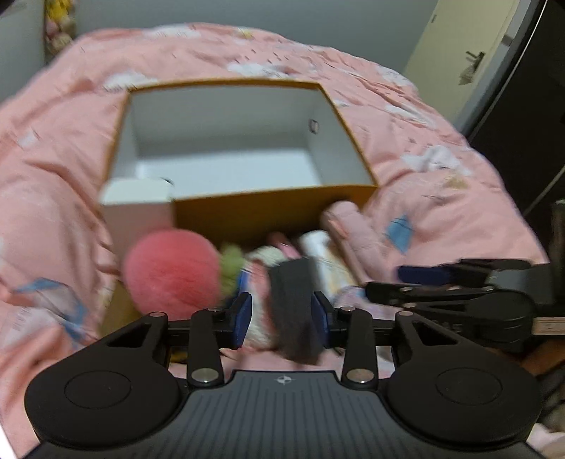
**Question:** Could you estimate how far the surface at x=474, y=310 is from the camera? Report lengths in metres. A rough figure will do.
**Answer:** 0.12

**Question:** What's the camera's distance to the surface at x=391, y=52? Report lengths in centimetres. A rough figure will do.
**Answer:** 204

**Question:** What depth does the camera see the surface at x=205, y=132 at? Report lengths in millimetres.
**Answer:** 409

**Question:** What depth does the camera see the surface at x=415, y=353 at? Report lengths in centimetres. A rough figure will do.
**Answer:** 6

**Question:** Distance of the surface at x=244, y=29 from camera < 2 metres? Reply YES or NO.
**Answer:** YES

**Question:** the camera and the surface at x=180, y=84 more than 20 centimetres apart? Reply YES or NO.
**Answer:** YES

